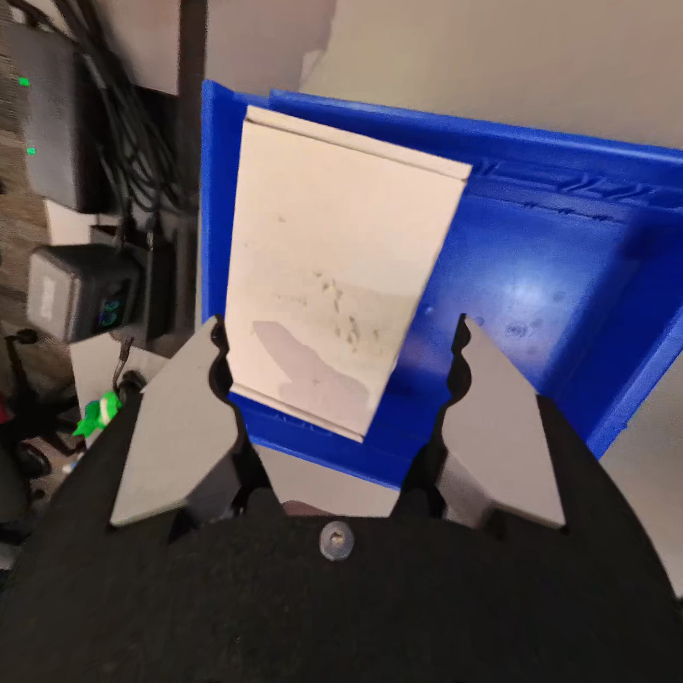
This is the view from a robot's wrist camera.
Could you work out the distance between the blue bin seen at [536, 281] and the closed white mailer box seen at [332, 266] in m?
0.176 m
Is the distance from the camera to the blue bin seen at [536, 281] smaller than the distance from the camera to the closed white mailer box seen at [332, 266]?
no
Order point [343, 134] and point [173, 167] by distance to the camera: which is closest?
point [343, 134]
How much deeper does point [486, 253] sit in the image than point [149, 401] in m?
0.143 m
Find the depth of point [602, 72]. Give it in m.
0.176 m
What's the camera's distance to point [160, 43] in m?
0.226 m
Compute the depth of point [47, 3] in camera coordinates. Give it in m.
0.230 m
